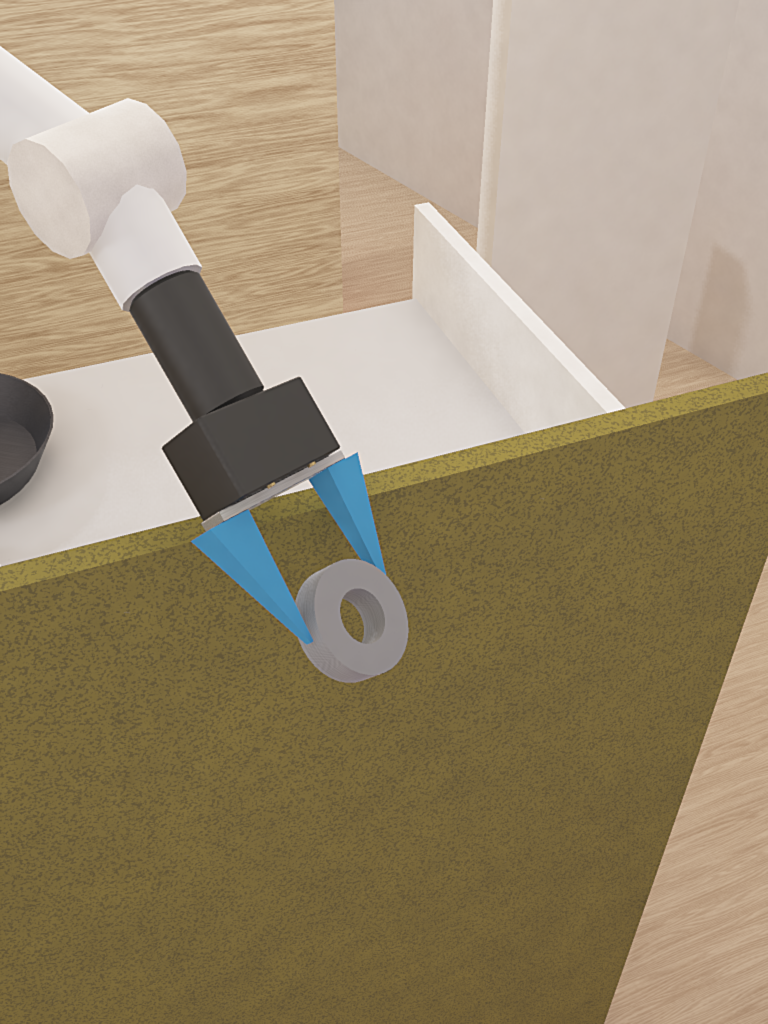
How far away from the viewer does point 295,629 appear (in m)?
0.55

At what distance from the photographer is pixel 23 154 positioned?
545 mm

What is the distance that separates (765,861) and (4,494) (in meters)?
1.30

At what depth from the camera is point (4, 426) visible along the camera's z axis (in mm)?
1179

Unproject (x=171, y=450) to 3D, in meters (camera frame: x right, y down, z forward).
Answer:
(-0.114, -0.033, 0.558)

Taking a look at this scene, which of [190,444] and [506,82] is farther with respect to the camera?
[506,82]

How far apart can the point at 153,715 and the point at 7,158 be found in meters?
0.35

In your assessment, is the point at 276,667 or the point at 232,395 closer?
the point at 232,395

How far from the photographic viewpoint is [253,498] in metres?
0.56

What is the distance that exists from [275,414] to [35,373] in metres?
1.21

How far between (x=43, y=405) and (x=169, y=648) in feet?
1.94

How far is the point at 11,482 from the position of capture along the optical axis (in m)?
1.06

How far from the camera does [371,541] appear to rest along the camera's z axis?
60.7cm

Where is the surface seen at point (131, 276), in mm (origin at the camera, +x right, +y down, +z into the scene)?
(-135, -126, 554)

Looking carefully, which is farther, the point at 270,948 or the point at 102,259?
the point at 270,948

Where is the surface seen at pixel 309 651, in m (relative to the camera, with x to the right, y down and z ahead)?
(-0.040, 0.076, 0.563)

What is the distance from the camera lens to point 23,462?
1.13m

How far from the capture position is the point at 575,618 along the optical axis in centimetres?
79.9

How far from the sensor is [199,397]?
55.9cm

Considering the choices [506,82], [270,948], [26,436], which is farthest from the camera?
[506,82]

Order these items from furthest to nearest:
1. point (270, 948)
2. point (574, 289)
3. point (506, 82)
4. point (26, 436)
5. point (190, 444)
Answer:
point (574, 289) > point (506, 82) > point (26, 436) > point (270, 948) > point (190, 444)

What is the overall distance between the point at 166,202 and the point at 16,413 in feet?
2.21

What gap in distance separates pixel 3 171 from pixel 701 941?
151.4cm
